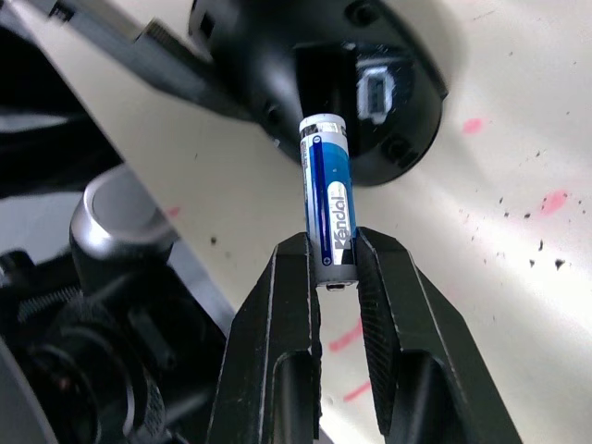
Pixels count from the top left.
(1) How far away from the viewer does the surface at (536, 180) sit?
A: 2.5 cm
B: 11.7 cm
C: 5.4 cm
D: 1.2 cm
Solution: B
(2) is the surface at (329, 196) more distant from the lens than the surface at (438, 140)
A: No
B: Yes
Solution: A
(3) Find the distance between the surface at (544, 23) and the surface at (539, 197).
A: 8.5 cm
B: 13.3 cm
C: 5.5 cm
Solution: C
(4) Which is at a greater distance from the camera, the surface at (349, 231) or the surface at (539, 197)?
A: the surface at (539, 197)
B: the surface at (349, 231)
Solution: A
(5) Straight-line distance, the surface at (329, 196) to the surface at (458, 353)?
A: 9.9 cm
B: 19.1 cm
C: 5.1 cm
Solution: C
(6) How far is it from the surface at (438, 140) over to the surface at (536, 180)?
A: 3.4 cm
B: 6.1 cm
C: 10.8 cm
Solution: A
(7) distance from camera to the surface at (544, 23)?
A: 11.1 cm
B: 5.6 cm
C: 43.1 cm
D: 21.9 cm
Solution: A
